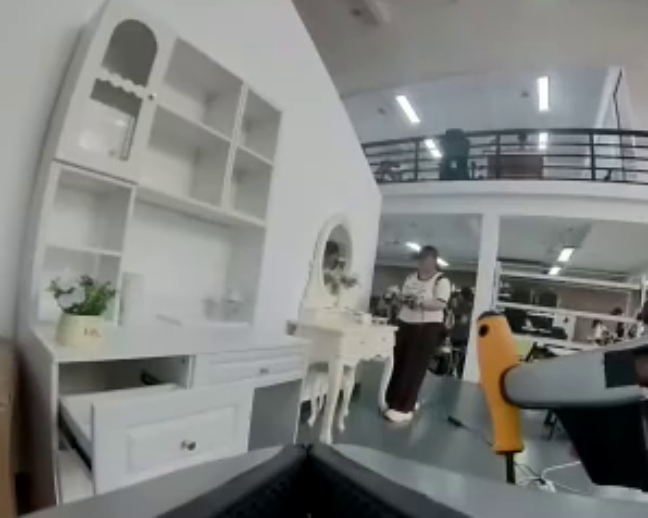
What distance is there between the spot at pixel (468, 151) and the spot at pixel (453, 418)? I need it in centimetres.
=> about 393.6 cm
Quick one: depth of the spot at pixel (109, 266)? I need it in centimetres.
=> about 105.0 cm
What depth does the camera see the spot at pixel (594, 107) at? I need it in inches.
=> about 175.8 in
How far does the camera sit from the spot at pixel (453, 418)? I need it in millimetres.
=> about 2775 mm
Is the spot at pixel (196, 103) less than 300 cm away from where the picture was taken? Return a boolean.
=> true
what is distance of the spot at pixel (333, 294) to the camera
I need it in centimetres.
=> about 263.0 cm
